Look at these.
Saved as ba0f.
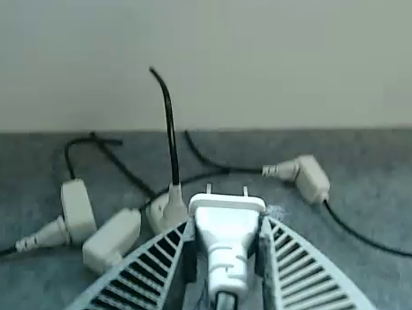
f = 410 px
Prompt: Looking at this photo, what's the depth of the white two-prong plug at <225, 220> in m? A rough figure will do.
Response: 0.13 m.

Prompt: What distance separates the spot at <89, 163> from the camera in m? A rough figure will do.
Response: 0.43 m.

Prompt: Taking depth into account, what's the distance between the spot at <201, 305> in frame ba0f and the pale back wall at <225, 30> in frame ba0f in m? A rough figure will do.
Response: 0.29 m.

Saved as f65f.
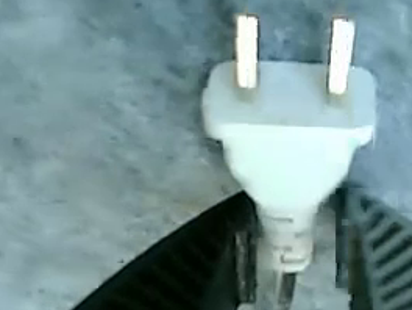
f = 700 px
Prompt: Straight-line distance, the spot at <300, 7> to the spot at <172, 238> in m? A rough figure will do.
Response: 0.04 m.

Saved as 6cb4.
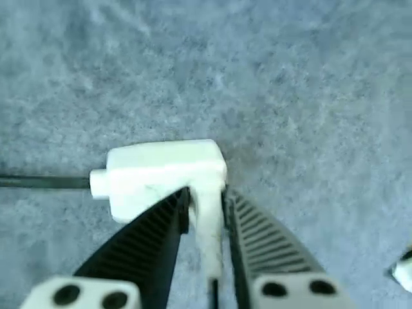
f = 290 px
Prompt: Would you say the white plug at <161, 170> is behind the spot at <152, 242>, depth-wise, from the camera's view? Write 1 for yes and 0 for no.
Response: 1

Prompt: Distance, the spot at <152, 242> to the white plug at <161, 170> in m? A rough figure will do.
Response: 0.04 m.

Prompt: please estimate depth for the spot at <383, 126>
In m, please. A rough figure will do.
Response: 0.16 m.

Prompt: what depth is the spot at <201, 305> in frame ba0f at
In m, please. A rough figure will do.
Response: 0.30 m.

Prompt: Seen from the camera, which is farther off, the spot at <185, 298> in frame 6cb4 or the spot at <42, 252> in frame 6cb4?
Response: The spot at <185, 298> in frame 6cb4.

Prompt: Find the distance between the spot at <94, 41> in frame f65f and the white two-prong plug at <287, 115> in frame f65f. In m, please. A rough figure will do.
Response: 0.03 m.

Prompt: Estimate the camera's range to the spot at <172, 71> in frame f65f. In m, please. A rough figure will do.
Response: 0.11 m.

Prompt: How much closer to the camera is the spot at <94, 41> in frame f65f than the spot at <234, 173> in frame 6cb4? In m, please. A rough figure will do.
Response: 0.04 m.

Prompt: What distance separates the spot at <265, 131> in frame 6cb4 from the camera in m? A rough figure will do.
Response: 0.15 m.

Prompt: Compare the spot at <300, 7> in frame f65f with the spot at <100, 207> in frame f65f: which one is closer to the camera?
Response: The spot at <300, 7> in frame f65f.

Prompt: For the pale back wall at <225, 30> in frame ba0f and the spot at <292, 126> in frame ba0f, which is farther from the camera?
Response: The spot at <292, 126> in frame ba0f.

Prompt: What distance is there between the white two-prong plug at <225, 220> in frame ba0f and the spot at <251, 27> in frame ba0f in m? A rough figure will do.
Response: 0.37 m.

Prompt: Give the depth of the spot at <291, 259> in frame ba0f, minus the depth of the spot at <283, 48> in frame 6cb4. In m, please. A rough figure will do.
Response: -0.02 m.

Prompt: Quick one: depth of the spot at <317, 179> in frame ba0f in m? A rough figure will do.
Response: 0.42 m.

